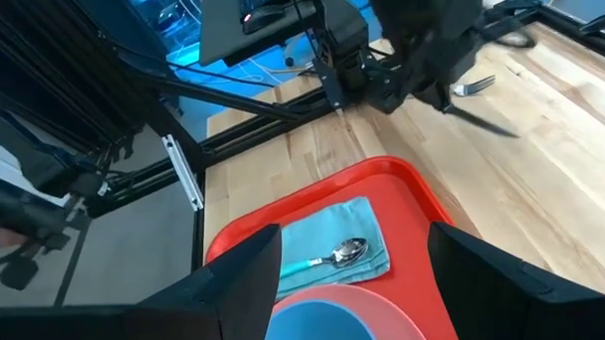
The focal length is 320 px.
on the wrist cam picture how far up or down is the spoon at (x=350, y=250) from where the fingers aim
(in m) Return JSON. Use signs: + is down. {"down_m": 0.188}
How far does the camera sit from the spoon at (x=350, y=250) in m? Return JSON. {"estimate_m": 0.440}
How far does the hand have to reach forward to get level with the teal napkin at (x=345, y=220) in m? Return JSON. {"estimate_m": 0.327}
